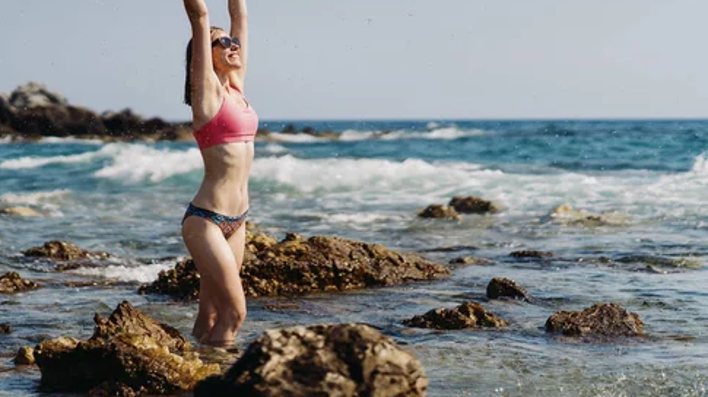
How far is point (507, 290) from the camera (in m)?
8.508
